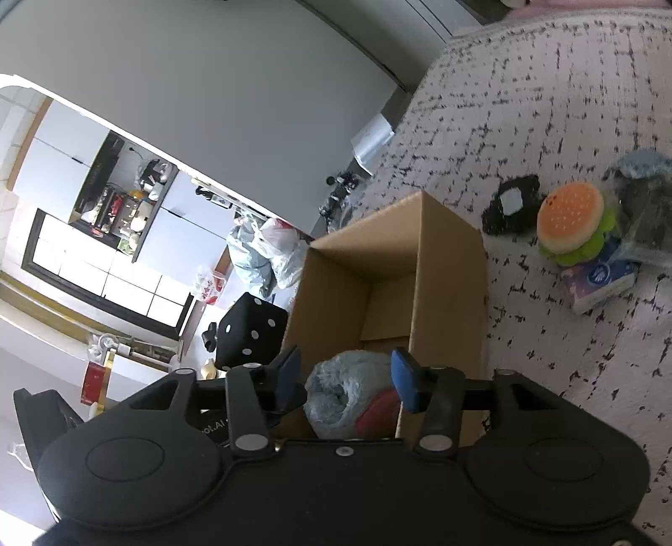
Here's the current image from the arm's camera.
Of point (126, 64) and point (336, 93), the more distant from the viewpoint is point (336, 93).
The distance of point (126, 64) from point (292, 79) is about 2.4 feet.
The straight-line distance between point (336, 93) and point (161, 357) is 9.0 feet.
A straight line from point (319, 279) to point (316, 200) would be 3.7 feet long.
